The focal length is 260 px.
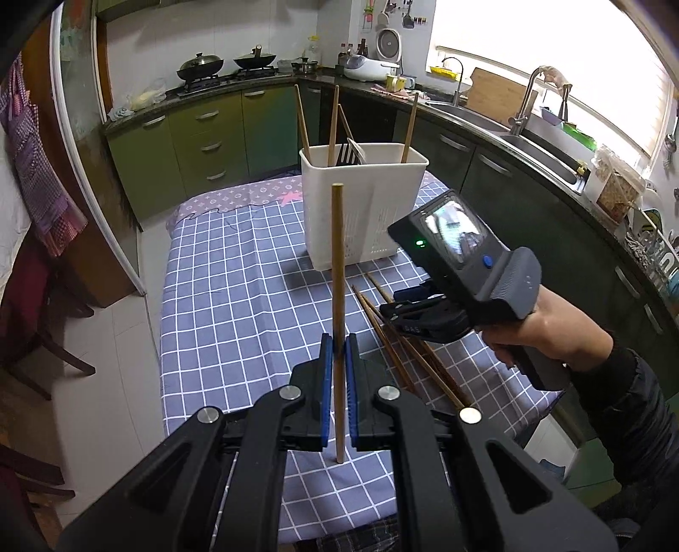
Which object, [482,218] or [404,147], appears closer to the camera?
[404,147]

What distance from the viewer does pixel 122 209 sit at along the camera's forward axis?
1.130 m

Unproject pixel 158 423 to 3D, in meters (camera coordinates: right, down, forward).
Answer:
(-0.723, 0.589, 0.750)

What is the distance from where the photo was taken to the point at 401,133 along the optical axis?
1.001 metres

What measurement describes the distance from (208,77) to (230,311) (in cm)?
183.7

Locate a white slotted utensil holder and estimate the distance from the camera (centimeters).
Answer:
(361, 204), 29.0 centimeters

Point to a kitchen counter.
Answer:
(483,141)

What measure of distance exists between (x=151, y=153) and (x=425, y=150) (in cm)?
150.9

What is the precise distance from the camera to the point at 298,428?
0.068 metres

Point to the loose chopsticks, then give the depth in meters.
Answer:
(417,355), 0.284 meters

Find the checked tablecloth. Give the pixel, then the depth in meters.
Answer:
(238, 297), 0.326 meters

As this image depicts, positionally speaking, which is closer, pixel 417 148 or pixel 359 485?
pixel 359 485

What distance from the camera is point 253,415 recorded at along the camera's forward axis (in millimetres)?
67

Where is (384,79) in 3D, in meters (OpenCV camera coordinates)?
(0.295, -1.224, 1.245)

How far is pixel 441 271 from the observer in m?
0.177

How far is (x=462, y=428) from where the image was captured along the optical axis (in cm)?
6.0

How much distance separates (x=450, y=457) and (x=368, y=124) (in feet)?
4.427

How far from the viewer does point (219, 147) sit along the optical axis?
4.661 ft

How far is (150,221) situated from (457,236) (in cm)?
190.5

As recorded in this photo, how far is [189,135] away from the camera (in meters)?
1.232

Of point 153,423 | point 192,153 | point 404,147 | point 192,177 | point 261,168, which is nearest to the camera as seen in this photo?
point 404,147

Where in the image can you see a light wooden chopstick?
[338,272]

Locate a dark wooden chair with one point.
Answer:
[34,331]
